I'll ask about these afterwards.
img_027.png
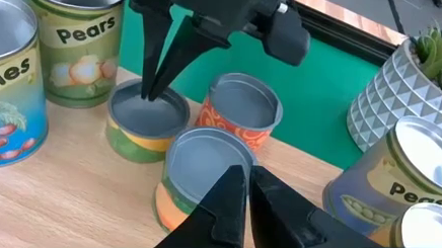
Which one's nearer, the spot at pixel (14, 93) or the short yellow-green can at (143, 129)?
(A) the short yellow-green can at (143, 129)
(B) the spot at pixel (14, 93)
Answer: (B) the spot at pixel (14, 93)
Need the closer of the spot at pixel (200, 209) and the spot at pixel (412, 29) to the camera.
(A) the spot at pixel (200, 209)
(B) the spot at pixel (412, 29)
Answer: (A) the spot at pixel (200, 209)
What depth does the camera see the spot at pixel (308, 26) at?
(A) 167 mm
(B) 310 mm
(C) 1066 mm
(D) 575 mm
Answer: (D) 575 mm
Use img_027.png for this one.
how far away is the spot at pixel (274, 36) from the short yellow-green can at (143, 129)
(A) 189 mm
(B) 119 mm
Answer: (B) 119 mm
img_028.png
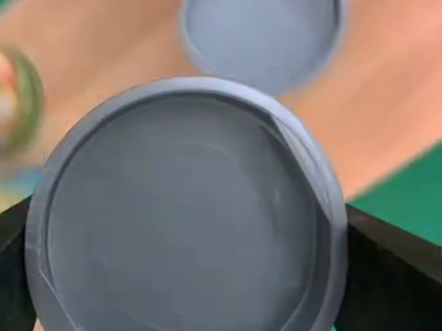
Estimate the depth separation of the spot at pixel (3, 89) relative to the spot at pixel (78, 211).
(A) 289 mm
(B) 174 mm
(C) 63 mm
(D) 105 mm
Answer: (D) 105 mm
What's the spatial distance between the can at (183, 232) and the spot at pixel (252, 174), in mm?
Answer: 19 mm
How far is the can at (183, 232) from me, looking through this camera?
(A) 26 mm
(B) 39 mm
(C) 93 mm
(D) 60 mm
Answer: (C) 93 mm
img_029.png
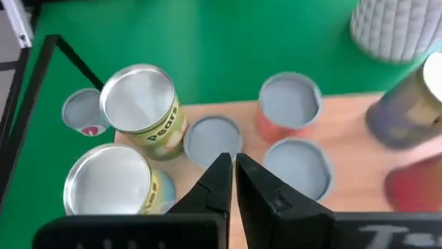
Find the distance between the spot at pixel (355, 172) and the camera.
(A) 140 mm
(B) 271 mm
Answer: (B) 271 mm
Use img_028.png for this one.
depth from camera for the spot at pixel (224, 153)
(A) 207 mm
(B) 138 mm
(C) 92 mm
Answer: (C) 92 mm
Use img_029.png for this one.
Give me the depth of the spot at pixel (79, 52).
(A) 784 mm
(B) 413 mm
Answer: (B) 413 mm
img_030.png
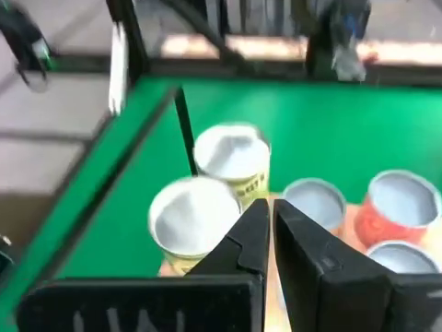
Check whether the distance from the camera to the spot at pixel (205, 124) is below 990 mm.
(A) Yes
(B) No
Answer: (A) Yes
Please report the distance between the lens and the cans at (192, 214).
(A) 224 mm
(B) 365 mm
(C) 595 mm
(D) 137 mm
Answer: (A) 224 mm
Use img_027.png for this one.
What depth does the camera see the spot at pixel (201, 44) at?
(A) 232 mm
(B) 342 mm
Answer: (A) 232 mm
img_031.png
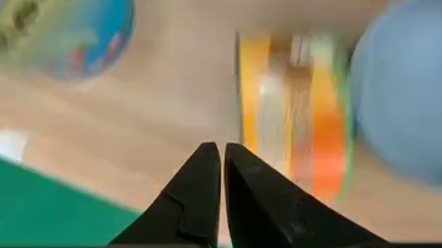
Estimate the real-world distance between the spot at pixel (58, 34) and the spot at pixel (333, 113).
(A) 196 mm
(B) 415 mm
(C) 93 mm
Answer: (C) 93 mm
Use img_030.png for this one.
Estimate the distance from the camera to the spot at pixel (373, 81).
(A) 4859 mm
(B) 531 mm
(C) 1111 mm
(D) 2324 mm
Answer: (B) 531 mm
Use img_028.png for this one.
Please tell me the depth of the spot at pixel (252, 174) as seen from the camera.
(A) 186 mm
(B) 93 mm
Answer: (B) 93 mm
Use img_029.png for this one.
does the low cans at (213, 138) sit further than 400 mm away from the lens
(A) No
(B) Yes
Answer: (A) No
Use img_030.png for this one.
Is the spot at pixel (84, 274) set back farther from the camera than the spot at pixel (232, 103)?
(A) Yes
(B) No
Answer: (B) No
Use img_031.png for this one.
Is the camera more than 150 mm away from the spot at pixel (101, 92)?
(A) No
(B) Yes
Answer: (B) Yes
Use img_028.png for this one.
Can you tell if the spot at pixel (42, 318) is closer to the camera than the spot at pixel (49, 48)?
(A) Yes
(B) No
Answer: (A) Yes
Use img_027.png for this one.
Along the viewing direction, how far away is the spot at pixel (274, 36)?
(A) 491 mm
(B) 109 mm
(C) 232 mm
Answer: (C) 232 mm
